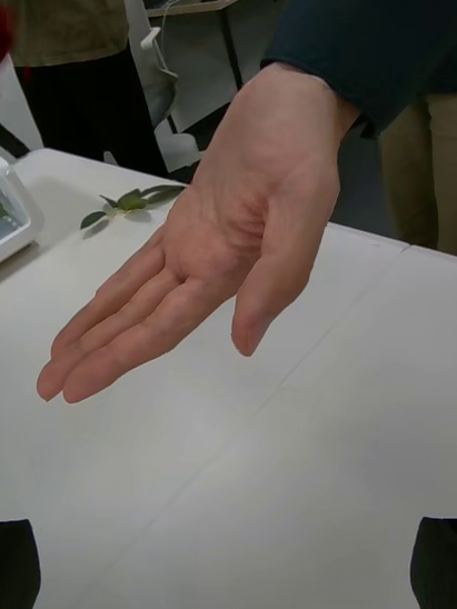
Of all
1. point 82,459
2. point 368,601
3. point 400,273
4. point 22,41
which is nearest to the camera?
point 368,601

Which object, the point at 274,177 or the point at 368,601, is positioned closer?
the point at 274,177

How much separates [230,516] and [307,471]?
0.059 m

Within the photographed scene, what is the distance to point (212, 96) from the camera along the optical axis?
2775mm

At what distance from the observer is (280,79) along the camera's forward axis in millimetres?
177

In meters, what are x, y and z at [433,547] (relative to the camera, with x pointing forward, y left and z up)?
(0.094, -0.044, -0.053)

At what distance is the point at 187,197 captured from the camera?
0.699 feet

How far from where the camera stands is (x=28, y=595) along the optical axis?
0.298 ft

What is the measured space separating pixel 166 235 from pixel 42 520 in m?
0.246

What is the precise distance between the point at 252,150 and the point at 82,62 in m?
1.288

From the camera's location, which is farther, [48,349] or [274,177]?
[48,349]

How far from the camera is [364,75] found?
0.588 feet

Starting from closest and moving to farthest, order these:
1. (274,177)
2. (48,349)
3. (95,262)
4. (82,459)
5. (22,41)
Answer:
(274,177)
(82,459)
(48,349)
(95,262)
(22,41)

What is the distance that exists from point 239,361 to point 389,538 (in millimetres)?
173

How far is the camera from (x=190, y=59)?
2.578 metres

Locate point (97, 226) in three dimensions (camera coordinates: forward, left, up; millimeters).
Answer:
(628, 189, 113)

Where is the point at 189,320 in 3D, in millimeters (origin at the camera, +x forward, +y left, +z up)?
(192, 17, -7)

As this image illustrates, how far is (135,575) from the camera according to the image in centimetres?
27.2

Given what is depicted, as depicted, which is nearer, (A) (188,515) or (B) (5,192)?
(A) (188,515)

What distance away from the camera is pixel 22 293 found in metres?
0.556

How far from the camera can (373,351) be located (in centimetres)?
34.6

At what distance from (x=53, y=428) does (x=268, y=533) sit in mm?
213

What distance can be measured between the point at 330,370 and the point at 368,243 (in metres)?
0.155
